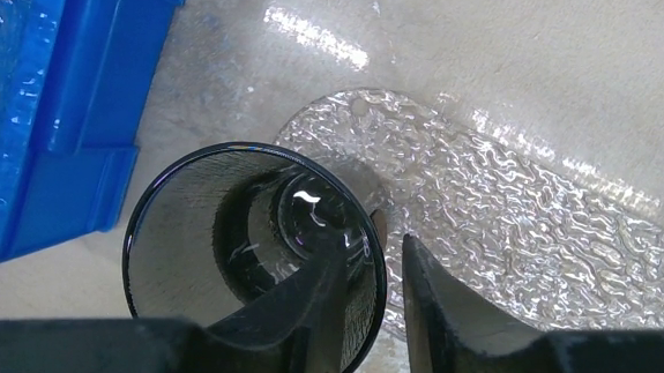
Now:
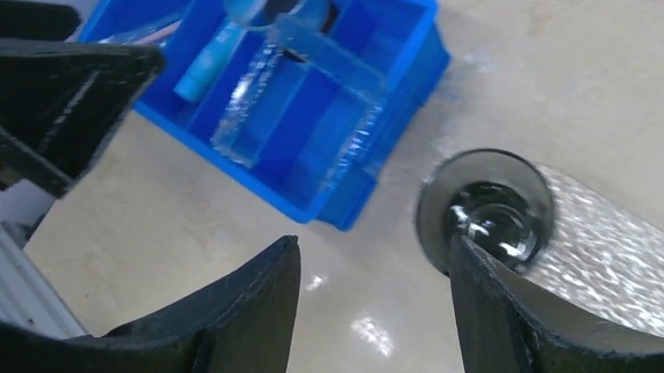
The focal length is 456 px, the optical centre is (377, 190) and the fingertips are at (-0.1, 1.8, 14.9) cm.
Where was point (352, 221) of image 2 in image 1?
[113, 213]
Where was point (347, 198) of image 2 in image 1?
[82, 188]
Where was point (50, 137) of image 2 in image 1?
out of view
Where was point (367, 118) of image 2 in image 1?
[22, 68]
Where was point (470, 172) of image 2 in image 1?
[238, 165]
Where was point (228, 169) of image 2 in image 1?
out of view
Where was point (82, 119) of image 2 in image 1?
out of view
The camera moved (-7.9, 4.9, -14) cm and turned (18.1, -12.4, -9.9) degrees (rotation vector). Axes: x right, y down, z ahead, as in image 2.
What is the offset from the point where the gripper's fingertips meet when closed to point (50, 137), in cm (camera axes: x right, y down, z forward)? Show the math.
Match in image 1: out of view, so can't triangulate
Depth ≈ 19.3 cm
Right of the camera ≈ -14.1 cm
Down from the camera ≈ -2.3 cm
Offset = (right, down, depth) − fingertips = (-14.1, -2.3, 19.3) − (-0.1, 1.8, 14.9) = (-14.0, -4.1, 4.4) cm
Between the fingers? no
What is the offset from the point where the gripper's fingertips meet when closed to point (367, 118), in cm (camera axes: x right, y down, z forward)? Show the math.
Match in image 1: (22, 68)
Lens distortion: small
With the camera's turn undone = (22, 68) rotated by (-18.1, 12.4, 9.9) degrees = (181, 179)
Parallax in x = 181 − 367 = -186 px
Pixels from centre = 181 − 377 = -196 px
Depth = (focal length × move right − pixels from centre × move ahead) ÷ parallax = (456 × (-7.9) − (-196) × (-14)) ÷ (-186) = (-3602.4 − 2744) ÷ (-186) = -6346.4 ÷ (-186) = 34.1 cm
Right of the camera = (x − centre x) × depth ÷ focal length = (367 − 377) × 34.1 ÷ 456 = -0.7 cm
Down from the camera = (y − centre y) × depth ÷ focal length = (118 − 190) × 34.1 ÷ 456 = -5.4 cm
Offset = (right, down, depth) − fingertips = (-0.7, -5.4, 34.1) − (-0.1, 1.8, 14.9) = (-0.6, -7.2, 19.2) cm
Between the fingers? no
